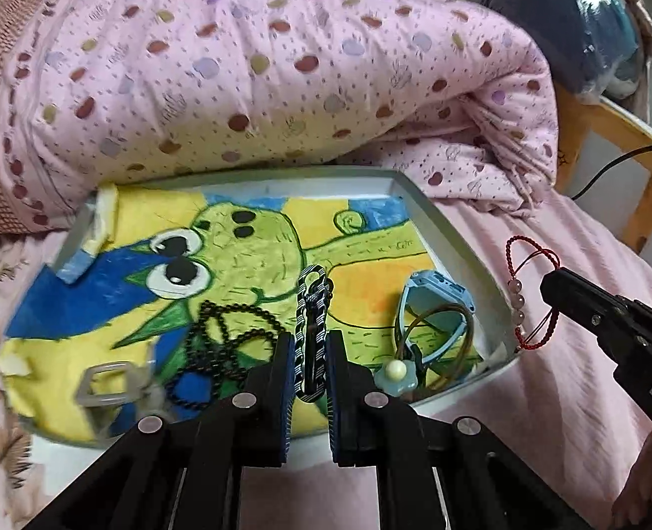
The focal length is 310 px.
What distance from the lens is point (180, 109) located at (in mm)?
198

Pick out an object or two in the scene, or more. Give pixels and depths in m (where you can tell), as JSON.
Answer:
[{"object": "pale bead flower", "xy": [397, 371], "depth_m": 0.154}, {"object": "grey tray", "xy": [454, 236], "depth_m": 0.267}, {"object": "blue watch", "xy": [438, 290], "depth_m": 0.201}, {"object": "black-and-white braided bracelet", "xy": [315, 298]}, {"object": "red cord bracelet", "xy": [531, 296]}, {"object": "black bead bracelet", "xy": [225, 341]}]

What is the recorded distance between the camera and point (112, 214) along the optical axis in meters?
0.237

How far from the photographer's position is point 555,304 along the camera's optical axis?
0.417 ft

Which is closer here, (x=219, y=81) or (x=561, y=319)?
(x=219, y=81)

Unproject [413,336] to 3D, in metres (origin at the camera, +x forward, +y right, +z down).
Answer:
(0.214, 0.065, 0.052)

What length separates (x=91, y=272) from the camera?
210 mm

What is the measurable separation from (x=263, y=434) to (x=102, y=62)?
29.7 centimetres

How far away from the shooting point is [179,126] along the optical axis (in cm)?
20.9

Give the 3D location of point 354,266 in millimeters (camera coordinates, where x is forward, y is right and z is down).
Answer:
(263, 25, 2)

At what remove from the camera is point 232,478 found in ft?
0.156

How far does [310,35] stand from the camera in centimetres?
20.3

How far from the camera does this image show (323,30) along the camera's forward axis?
0.668 feet

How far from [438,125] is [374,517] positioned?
1.355 feet

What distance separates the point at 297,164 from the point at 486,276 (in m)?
0.217

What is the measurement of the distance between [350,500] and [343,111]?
28.5 cm

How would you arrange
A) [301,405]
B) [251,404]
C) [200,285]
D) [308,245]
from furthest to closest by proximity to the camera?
[308,245] → [200,285] → [301,405] → [251,404]

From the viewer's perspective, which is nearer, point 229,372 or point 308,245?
point 229,372
